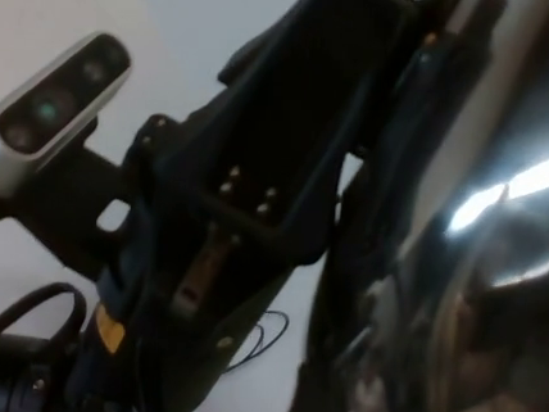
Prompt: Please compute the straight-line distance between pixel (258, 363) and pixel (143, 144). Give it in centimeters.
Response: Around 75.1 cm.

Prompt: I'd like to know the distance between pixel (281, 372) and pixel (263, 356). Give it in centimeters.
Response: Around 3.3 cm.

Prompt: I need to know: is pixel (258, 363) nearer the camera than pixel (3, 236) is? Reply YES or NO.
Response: NO.

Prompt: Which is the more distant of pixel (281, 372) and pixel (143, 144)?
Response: Pixel (281, 372).

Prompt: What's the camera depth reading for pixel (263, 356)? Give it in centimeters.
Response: Around 95.3 cm.

